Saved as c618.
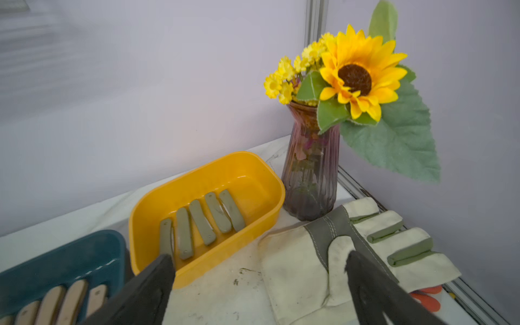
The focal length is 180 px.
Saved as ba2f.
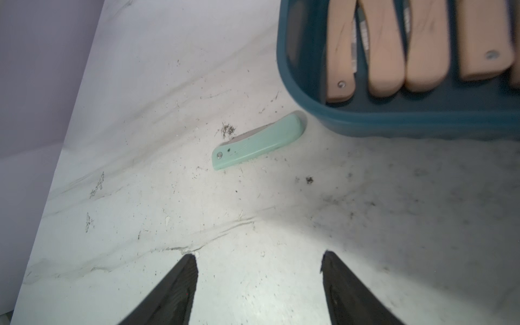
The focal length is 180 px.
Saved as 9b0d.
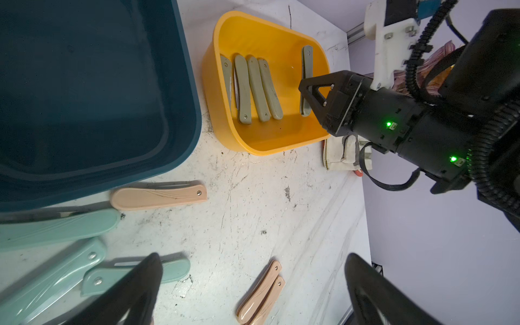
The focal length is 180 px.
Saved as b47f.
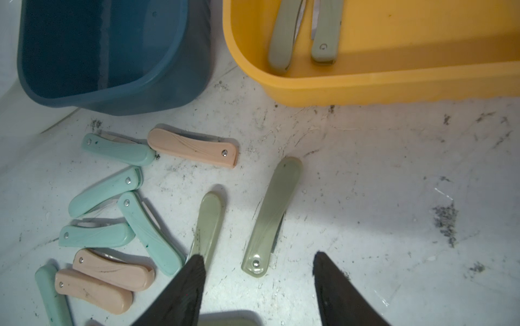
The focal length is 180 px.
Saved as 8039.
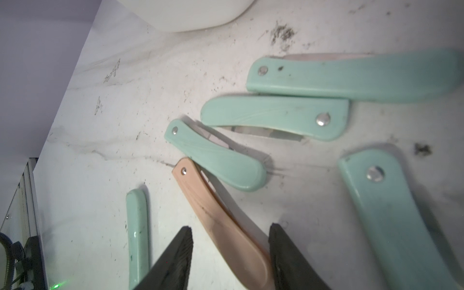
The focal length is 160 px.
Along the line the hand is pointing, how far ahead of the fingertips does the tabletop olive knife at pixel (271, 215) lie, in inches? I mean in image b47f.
Around 2.3 inches forward.
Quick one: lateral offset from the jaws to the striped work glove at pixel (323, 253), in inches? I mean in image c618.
4.0 inches to the right or so.
